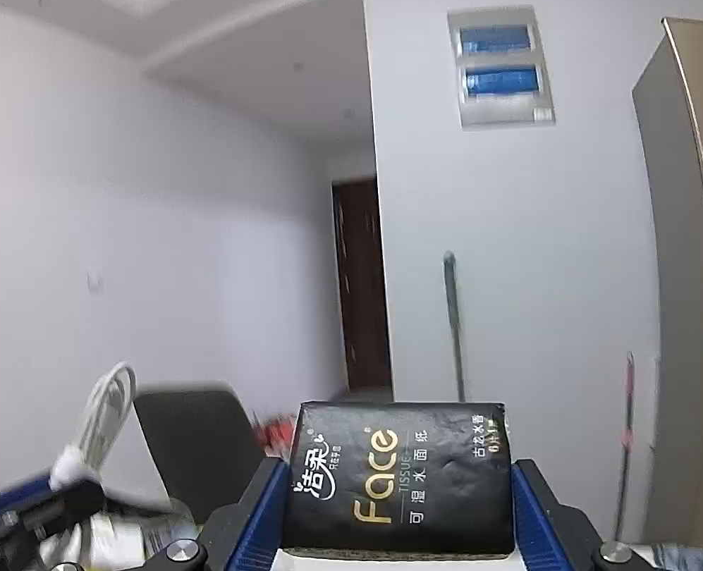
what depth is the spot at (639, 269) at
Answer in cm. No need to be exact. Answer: About 121 centimetres.
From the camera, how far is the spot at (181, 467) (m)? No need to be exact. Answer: About 1.05 metres.
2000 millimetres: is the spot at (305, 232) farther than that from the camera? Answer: Yes.
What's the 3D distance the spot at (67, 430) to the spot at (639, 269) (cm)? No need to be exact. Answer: About 226 centimetres.
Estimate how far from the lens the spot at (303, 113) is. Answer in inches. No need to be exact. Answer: About 126 inches.
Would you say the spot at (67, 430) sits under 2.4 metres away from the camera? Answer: Yes.
